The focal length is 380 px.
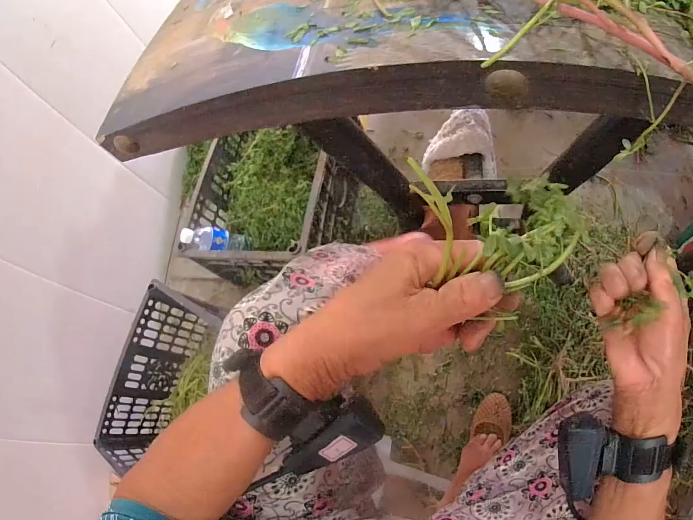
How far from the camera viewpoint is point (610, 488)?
0.656ft

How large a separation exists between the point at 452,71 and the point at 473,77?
1.4 cm

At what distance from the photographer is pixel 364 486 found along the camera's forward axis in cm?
32.0

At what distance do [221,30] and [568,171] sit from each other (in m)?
0.430

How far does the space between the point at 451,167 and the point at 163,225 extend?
1.031m

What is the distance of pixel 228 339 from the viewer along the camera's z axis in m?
0.265

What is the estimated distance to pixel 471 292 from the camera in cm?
19.6

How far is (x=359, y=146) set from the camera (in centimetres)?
43.9

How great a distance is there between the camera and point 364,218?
1017mm

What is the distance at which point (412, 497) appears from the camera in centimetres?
75.7

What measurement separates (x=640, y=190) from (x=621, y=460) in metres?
0.987

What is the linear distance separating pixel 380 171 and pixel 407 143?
2.381ft

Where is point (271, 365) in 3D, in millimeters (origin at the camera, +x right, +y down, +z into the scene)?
(-42, 57, 203)

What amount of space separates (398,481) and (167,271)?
0.989 m

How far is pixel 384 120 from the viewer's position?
1.149 meters

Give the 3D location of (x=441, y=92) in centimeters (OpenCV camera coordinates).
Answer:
(6.2, -11.5, 23.8)

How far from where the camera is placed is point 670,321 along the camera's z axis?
0.606 feet

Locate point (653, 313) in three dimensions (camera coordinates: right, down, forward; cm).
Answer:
(20.5, 3.3, 19.4)
